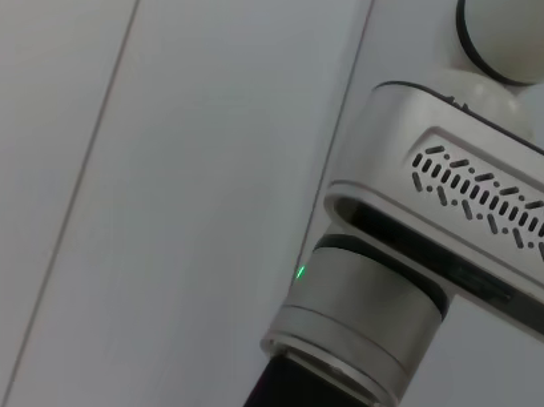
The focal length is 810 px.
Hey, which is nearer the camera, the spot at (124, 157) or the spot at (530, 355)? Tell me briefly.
I'd say the spot at (124, 157).

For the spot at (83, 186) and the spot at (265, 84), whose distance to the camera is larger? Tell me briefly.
The spot at (265, 84) is the farther one.

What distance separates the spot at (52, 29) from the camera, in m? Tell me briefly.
Maybe 0.61 m.

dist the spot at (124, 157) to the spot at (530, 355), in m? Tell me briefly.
Around 0.44 m, point to point.

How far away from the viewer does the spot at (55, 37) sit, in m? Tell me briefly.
The camera is 0.61 m from the spot at (55, 37).

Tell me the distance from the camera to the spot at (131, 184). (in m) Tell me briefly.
Around 0.70 m.

